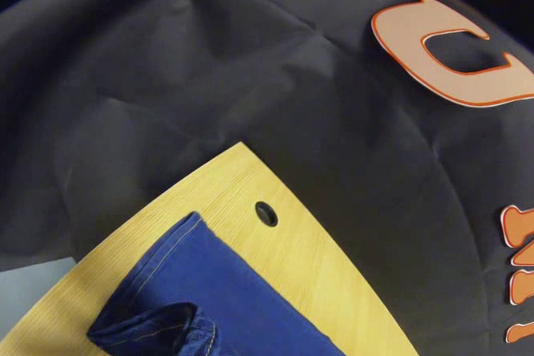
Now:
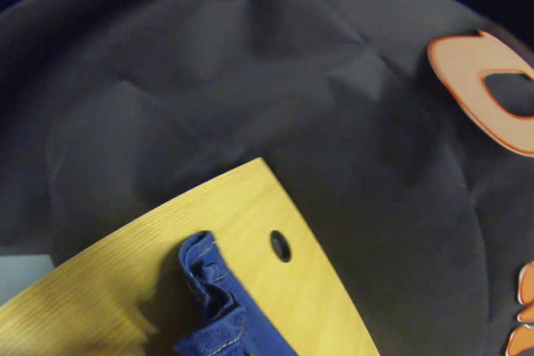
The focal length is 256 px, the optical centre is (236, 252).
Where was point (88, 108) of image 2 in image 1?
[81, 121]
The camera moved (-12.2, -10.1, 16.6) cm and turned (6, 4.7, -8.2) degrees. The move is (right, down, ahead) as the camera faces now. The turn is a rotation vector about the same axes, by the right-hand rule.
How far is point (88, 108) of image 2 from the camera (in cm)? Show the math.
Match in image 1: (81, 121)
Lens distortion: too large to triangulate
Depth ≈ 29.8 cm
